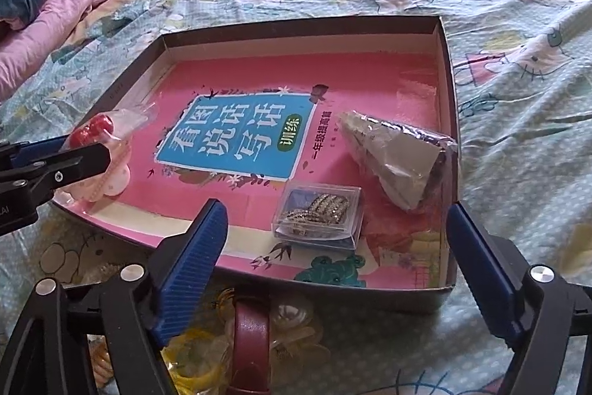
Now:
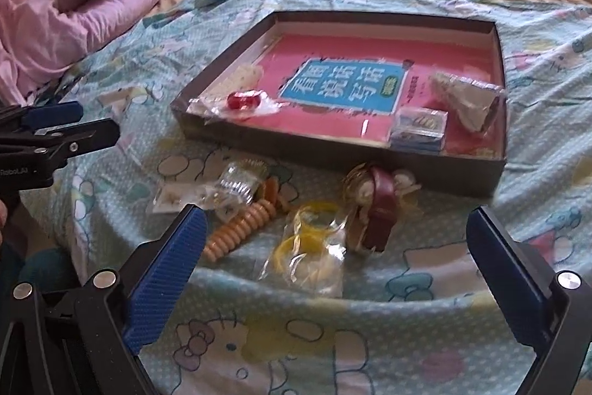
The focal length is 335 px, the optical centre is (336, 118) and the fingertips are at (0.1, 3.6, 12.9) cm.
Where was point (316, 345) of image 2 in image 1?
out of view
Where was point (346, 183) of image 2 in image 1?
[219, 305]
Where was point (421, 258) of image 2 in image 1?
out of view
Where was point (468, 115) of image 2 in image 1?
[396, 185]
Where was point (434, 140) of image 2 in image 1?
[339, 238]
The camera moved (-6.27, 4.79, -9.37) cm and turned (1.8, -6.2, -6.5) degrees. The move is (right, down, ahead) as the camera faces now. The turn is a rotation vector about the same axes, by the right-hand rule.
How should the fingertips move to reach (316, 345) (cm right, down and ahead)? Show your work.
Same point in image 1: out of view, so can't triangulate
Depth: about 16.0 cm
Right of the camera: about -1.2 cm
Down from the camera: about 13.0 cm
Offset = (right, down, depth) - fingertips = (-1.2, 13.0, 16.0) - (0.1, 3.6, 12.9) = (-1.3, 9.4, 3.1) cm
Would the fingertips close on that exact spot? no
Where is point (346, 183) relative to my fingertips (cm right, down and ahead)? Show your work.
Same point in image 1: (219, 305)
Lens distortion: too large to triangulate
Depth: about 24.2 cm
Right of the camera = (x - centre x) * depth / focal length = (346 - 336) * 24.2 / 335 = 0.7 cm
Down from the camera = (y - centre y) * depth / focal length = (183 - 118) * 24.2 / 335 = 4.7 cm
Offset = (right, down, depth) - fingertips = (0.7, 4.7, 24.2) - (0.1, 3.6, 12.9) = (0.6, 1.1, 11.3) cm
Would the fingertips close on that exact spot? no
